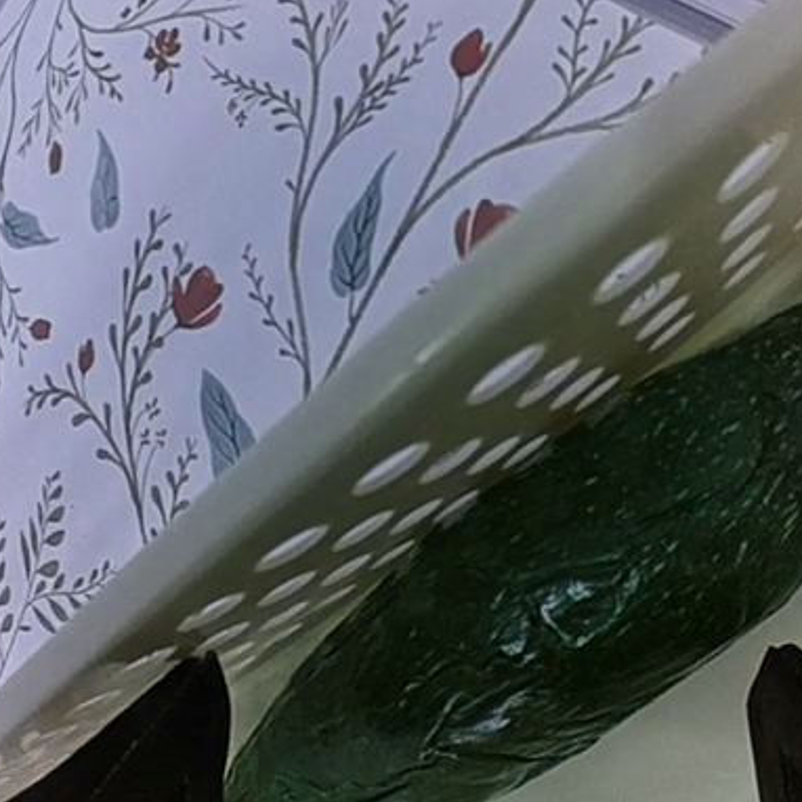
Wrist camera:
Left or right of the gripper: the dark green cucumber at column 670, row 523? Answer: Right.
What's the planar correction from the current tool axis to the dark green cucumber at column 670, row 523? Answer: 25mm to the right / 23mm up.
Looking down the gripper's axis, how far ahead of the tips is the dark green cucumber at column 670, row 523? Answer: 11mm.
